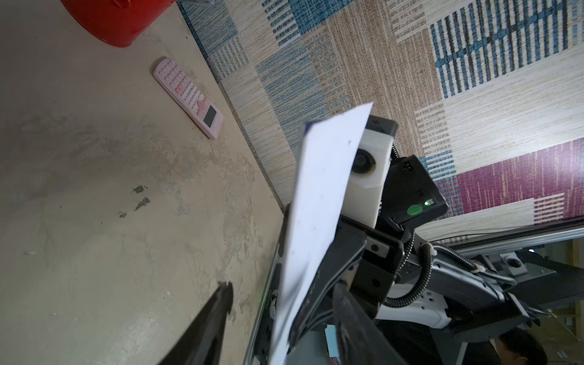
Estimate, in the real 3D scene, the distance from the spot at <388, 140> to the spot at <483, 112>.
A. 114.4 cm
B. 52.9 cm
B.
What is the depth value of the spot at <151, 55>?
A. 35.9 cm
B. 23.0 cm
A.
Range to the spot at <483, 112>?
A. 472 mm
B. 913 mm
A.
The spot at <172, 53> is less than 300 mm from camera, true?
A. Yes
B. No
B.
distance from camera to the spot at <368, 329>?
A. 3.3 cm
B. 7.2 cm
B.
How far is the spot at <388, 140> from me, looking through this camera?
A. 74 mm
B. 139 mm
B.
